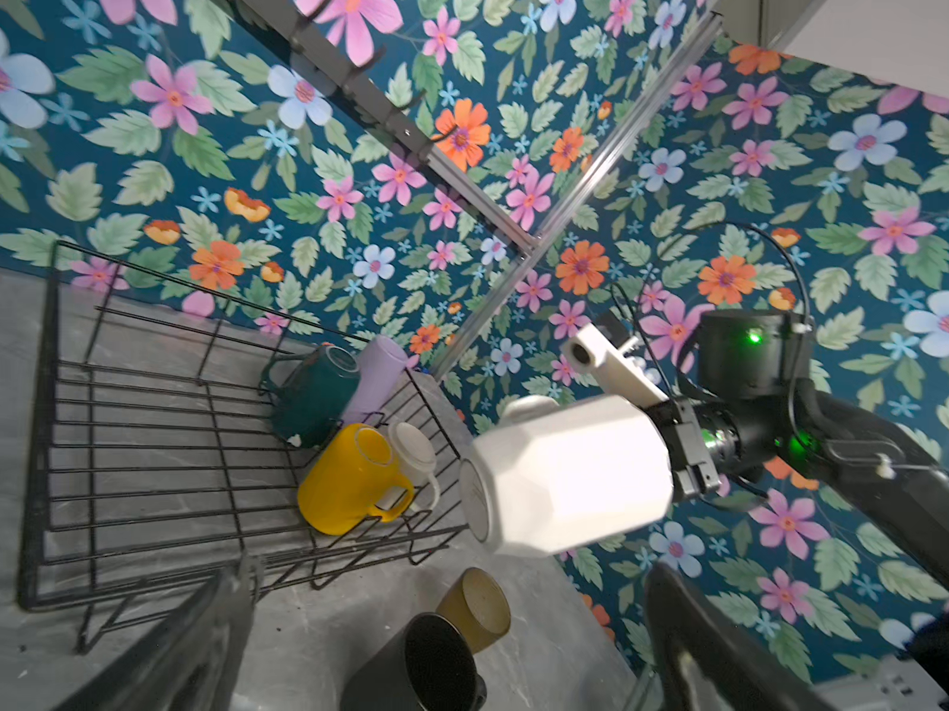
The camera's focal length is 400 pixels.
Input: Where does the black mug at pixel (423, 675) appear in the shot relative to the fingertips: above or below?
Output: below
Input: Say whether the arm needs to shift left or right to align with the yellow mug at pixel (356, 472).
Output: left
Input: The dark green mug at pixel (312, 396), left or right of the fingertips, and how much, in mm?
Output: left 161 mm
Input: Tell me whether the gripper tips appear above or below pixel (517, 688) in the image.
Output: above
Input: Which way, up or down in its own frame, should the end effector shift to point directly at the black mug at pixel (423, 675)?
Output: down
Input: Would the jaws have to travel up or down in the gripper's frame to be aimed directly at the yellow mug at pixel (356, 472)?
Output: down
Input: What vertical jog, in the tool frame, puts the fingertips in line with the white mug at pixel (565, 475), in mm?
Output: down 62 mm
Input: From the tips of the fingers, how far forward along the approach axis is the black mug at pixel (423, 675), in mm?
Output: 153 mm
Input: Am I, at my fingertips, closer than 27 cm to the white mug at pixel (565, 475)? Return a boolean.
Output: true
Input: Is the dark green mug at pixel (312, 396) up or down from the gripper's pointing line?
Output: down
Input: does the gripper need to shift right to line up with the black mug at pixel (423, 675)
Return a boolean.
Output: false
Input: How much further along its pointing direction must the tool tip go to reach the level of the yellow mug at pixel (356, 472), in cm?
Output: 25.8 cm
